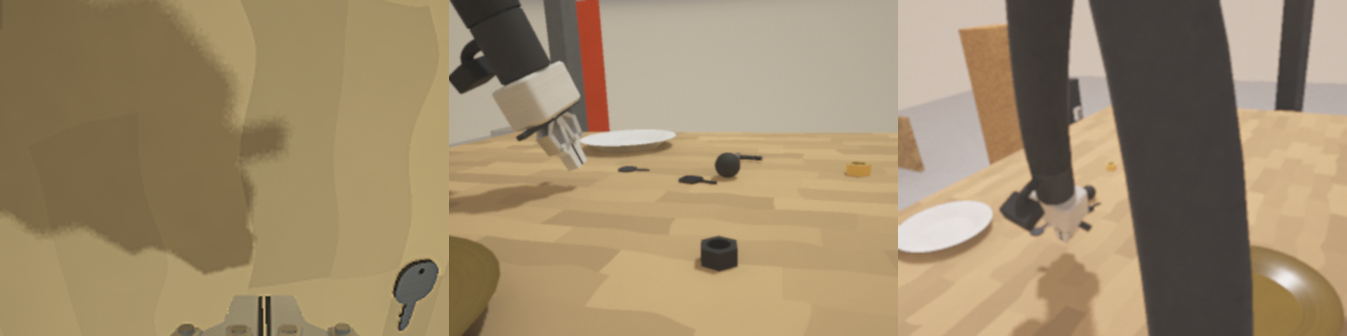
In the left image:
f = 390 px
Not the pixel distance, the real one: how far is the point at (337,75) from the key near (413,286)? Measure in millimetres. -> 117
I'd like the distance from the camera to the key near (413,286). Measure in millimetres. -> 177
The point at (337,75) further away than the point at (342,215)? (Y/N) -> N.
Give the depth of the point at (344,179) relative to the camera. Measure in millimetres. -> 150
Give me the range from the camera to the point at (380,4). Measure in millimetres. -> 127
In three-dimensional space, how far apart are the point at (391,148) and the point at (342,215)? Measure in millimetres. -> 35
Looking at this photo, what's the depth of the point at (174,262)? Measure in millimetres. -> 151
